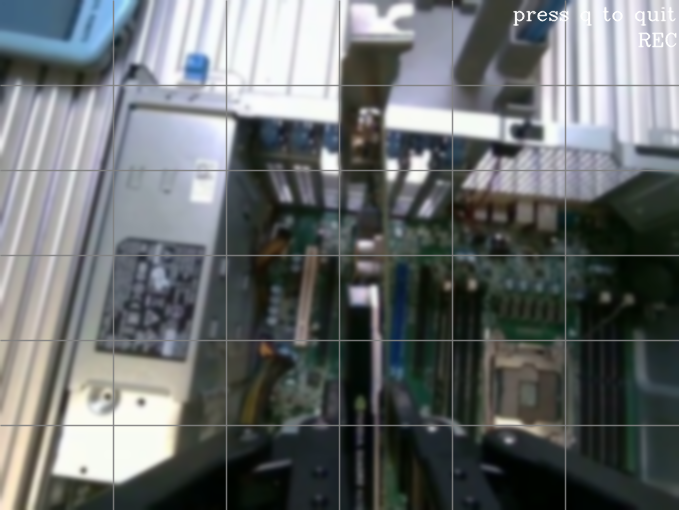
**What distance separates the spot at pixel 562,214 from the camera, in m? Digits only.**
0.391

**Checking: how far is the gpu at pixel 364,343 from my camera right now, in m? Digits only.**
0.150

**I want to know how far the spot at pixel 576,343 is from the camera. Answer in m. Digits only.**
0.377

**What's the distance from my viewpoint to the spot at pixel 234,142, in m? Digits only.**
0.261

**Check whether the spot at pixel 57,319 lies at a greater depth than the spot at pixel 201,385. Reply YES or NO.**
YES

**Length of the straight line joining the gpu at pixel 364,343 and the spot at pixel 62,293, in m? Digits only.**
0.360

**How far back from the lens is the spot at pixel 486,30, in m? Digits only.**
0.383

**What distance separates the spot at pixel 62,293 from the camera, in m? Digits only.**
0.396

